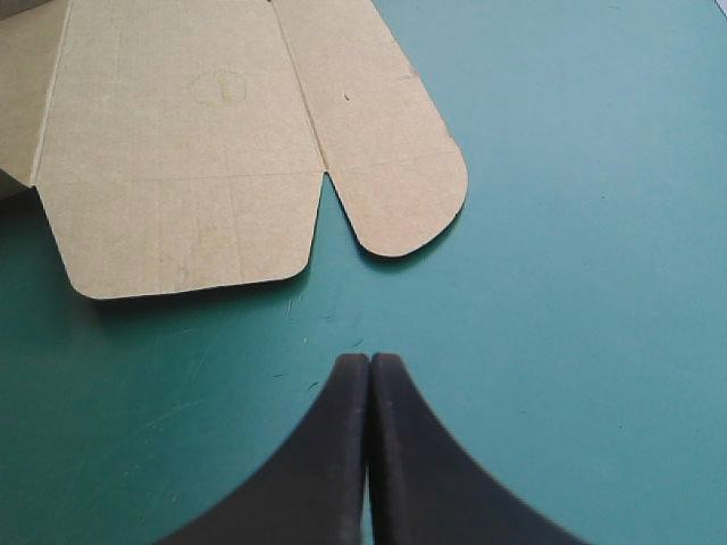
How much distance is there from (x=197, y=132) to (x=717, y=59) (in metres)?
0.46

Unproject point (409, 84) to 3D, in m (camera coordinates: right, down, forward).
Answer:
(0.039, -0.135, 0.470)

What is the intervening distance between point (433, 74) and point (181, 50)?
0.22 m

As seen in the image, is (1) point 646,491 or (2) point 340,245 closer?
(1) point 646,491

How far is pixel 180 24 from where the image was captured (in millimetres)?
514

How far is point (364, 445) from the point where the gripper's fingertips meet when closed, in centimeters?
2.8

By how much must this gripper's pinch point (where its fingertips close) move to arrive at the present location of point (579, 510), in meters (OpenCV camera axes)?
(0.093, 0.083, 0.124)

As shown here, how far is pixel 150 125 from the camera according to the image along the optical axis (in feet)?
1.35

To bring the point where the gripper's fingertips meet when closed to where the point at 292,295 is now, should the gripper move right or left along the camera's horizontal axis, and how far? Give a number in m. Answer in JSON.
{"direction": "left", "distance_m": 0.042}

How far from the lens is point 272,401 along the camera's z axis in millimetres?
279

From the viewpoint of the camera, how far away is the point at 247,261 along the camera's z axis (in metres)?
0.33

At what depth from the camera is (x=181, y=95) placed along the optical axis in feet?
1.44

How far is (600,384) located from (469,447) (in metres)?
0.08

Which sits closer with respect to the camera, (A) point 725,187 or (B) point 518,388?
(B) point 518,388

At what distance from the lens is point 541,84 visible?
1.560 feet

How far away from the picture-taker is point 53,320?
310 mm

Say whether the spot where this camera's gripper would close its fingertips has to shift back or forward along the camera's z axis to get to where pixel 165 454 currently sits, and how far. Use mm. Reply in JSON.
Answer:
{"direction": "forward", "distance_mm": 139}

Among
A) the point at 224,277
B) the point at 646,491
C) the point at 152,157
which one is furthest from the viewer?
the point at 152,157

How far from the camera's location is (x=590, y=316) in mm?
316

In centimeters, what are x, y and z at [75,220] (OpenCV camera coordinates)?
(-17.2, -1.5, 34.0)

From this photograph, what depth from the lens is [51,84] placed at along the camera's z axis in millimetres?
437

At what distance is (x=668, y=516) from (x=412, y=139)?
0.28 m

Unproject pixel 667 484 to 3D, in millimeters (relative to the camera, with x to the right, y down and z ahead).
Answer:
(137, 107, 255)

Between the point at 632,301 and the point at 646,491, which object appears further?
the point at 632,301

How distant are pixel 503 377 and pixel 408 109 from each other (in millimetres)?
238

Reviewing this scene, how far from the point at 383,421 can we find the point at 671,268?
1.016ft

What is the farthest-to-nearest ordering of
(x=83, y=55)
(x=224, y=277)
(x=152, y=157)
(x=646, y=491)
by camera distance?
(x=83, y=55) → (x=152, y=157) → (x=224, y=277) → (x=646, y=491)
